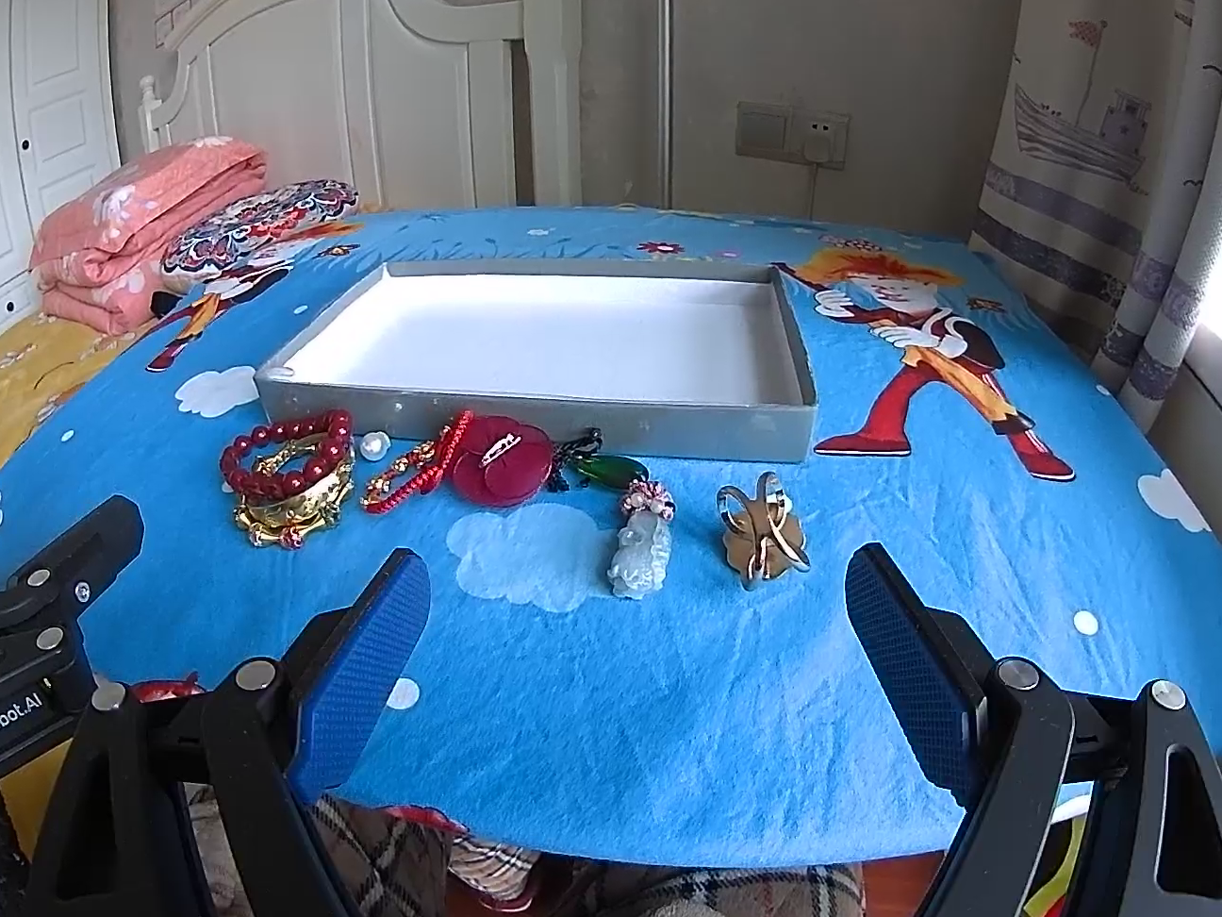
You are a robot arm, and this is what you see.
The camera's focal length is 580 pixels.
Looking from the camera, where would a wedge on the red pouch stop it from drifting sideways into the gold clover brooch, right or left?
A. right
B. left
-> A
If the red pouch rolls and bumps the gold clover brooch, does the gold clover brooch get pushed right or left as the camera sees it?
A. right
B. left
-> A
